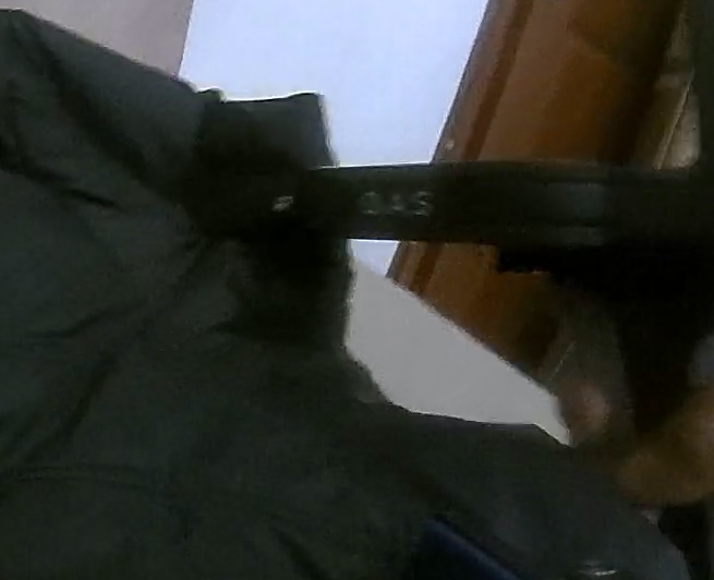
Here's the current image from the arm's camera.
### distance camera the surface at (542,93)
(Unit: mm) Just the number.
1123

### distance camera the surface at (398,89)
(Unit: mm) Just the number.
933

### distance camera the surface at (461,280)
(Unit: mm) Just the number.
1191

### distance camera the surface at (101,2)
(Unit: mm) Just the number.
589

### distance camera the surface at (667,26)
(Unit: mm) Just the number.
1267

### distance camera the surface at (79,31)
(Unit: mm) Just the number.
583

